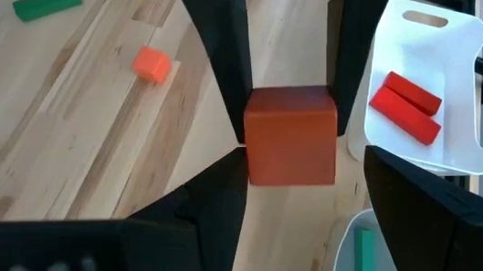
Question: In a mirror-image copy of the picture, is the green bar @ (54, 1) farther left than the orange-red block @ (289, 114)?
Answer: no

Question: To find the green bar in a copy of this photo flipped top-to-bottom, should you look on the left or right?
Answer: left

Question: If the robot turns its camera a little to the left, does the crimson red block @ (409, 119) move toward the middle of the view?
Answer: no

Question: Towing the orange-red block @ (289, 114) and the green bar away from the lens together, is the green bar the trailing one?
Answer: no

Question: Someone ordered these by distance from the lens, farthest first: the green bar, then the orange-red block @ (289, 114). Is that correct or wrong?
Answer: correct

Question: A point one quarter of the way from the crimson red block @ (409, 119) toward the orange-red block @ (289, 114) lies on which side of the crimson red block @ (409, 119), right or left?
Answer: left

